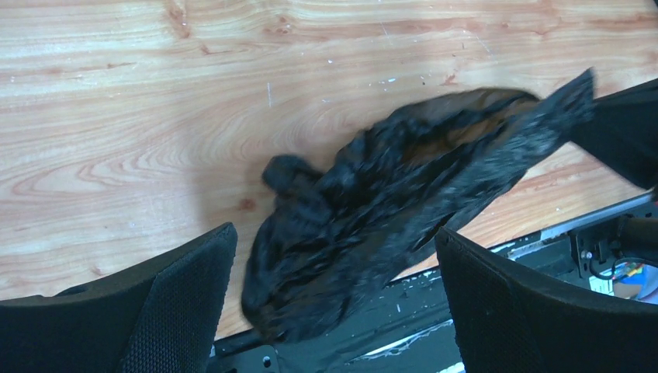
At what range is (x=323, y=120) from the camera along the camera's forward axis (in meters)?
0.332

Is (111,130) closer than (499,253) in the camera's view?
Yes

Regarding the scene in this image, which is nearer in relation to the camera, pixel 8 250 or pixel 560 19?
pixel 8 250

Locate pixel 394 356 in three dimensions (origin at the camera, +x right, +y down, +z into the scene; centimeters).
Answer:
(6.4, 18.0, 36.0)

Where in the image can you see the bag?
(389, 210)

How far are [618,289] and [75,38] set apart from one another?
2.339 ft

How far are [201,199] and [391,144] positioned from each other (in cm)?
17.5

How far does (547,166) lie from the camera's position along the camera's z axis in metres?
0.434

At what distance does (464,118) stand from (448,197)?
0.296 ft

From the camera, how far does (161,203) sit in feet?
0.937

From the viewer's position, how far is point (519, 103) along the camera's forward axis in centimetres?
26.7

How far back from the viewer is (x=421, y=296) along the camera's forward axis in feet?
1.229

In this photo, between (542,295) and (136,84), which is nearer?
(542,295)

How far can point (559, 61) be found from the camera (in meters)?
0.438

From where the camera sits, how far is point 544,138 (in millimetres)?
227

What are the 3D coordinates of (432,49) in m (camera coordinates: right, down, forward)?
(0.109, -0.157, 0.372)

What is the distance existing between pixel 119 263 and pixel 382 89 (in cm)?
29.5

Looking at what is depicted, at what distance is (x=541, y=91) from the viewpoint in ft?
1.406
